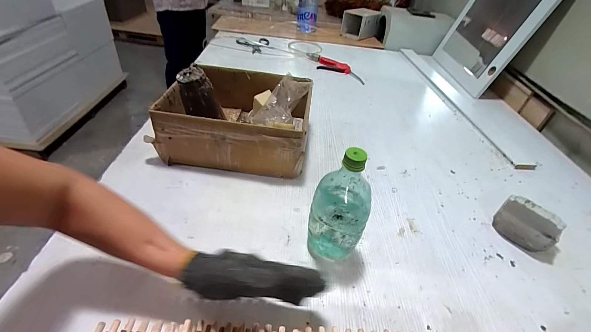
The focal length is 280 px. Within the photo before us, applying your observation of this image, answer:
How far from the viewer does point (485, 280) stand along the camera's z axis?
1.595ft

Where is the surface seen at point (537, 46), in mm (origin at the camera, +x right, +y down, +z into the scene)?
(864, -428, 1012)

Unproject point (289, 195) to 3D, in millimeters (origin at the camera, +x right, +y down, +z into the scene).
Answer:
(-13, 62, 592)

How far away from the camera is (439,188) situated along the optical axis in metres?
0.66

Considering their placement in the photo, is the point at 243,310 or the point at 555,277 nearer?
the point at 243,310

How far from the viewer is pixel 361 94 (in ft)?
3.27

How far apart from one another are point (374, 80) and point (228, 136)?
0.73 metres

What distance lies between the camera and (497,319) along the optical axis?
43.9cm

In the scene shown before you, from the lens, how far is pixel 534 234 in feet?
1.71

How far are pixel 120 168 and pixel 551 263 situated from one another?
886mm

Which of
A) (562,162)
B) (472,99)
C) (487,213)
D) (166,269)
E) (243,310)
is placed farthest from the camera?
(472,99)

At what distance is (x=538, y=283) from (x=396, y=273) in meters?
0.25

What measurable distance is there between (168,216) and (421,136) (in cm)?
70.1

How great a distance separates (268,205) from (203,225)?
0.13 metres

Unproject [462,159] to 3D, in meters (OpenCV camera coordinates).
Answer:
(0.443, -0.016, 0.752)

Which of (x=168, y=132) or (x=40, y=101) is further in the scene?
(x=40, y=101)

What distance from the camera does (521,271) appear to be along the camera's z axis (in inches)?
20.13

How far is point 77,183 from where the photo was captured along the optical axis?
344 millimetres

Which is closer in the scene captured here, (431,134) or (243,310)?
(243,310)

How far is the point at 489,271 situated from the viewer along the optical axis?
0.50 meters

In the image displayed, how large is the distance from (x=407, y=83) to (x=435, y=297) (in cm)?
86.3

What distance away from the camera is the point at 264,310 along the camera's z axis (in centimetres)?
42.1

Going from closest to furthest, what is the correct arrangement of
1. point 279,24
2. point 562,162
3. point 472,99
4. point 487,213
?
point 487,213 < point 562,162 < point 472,99 < point 279,24
